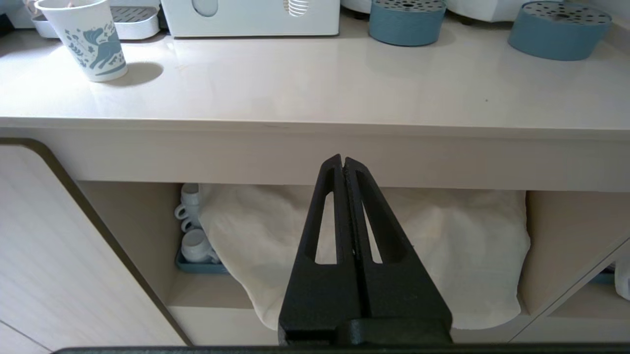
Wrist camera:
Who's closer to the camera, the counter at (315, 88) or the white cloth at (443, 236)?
counter
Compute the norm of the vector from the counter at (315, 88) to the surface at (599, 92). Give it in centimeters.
35.7
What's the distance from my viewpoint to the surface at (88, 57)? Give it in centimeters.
38.7
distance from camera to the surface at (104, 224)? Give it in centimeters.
49.9
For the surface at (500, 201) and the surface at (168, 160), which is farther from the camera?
surface at (500, 201)
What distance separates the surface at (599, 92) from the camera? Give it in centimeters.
40.1
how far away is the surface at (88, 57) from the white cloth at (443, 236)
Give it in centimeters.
63.6
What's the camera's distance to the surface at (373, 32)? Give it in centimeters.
52.3
